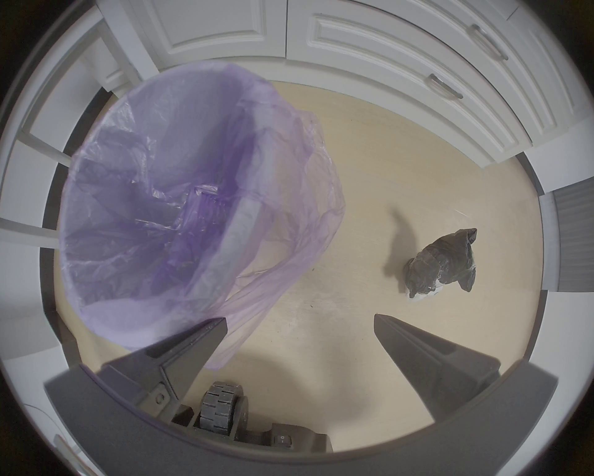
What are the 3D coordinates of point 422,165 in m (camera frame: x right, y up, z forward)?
(0.349, 0.202, 0.352)

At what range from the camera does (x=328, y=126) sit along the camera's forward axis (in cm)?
34.5

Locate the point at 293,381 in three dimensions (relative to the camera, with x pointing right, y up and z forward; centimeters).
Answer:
(-0.7, -31.5, 28.2)

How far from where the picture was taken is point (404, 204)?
336mm

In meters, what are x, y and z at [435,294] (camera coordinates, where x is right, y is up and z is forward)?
(0.356, -0.145, 0.320)

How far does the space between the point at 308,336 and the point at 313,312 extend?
0.173 ft

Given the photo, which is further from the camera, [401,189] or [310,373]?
[401,189]

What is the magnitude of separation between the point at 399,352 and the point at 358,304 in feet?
0.88

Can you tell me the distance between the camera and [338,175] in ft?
1.09

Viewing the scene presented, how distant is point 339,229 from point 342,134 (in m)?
0.24

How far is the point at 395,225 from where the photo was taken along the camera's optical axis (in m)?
0.33

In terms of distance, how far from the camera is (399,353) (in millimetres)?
63

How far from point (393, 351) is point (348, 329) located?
0.895ft

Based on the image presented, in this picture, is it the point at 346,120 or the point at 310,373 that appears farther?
the point at 346,120

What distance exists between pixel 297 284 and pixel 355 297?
0.12 meters

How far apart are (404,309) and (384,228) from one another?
19.4 cm

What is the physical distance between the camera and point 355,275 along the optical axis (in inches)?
12.34

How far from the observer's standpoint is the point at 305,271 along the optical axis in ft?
1.02

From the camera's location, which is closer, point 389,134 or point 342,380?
point 342,380

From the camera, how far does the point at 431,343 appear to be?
4.8 cm

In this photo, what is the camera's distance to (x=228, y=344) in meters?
0.28
